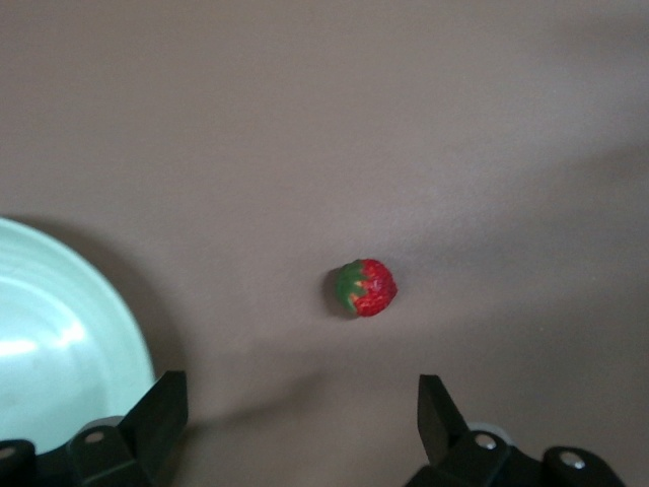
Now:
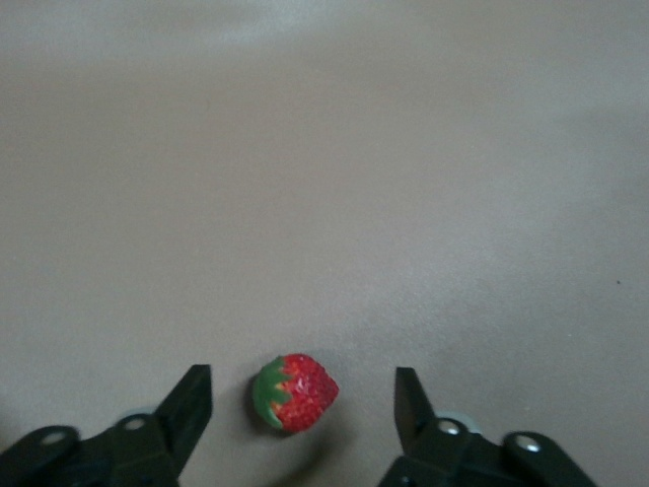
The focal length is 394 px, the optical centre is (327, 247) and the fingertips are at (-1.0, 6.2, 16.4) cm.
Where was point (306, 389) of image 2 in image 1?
[378, 289]
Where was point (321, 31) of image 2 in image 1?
out of view
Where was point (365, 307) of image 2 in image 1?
[427, 228]
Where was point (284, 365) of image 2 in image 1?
[363, 268]
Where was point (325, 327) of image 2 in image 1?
[392, 239]
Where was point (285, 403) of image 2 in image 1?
[361, 296]
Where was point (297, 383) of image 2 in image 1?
[373, 283]
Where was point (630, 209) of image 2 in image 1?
out of view
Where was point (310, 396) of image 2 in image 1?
[381, 294]
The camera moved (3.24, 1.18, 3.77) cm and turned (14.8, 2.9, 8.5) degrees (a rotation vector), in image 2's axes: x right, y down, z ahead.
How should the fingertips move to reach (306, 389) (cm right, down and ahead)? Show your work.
Match in image 1: (378, 289)
Lens distortion: small
Corrected for the turn = (378, 289) rotated by (-14.8, -2.9, -8.5) degrees = (374, 389)
Disparity in x = 374 - 306 = 68 px
Pixels from centre = 374 - 327 = 47 px
Depth = (focal length * move right - pixels from centre * move ahead) / disparity = (394 * 3.24 - 47 * 3.77) / 68 = (1276.56 - 177.19) / 68 = 1099.37 / 68 = 16.2 cm
Right of the camera = (x - centre x) * depth / focal length = (306 - 327) * 16.2 / 394 = -0.9 cm
Down from the camera = (y - centre y) * depth / focal length = (389 - 247) * 16.2 / 394 = 5.8 cm
Offset = (right, down, depth) - fingertips = (-0.9, 5.8, 16.2) - (-1.0, 6.2, 16.4) = (0.1, -0.4, -0.2) cm
Between the fingers? yes
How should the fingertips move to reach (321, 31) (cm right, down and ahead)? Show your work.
Match in image 1: out of view, so can't triangulate
Estimated depth ~ 27.9 cm
Right of the camera = (x - centre x) * depth / focal length = (321 - 327) * 27.9 / 394 = -0.4 cm
Down from the camera = (y - centre y) * depth / focal length = (31 - 247) * 27.9 / 394 = -15.3 cm
Offset = (right, down, depth) - fingertips = (-0.4, -15.3, 27.9) - (-1.0, 6.2, 16.4) = (0.6, -21.5, 11.5) cm
Between the fingers? no
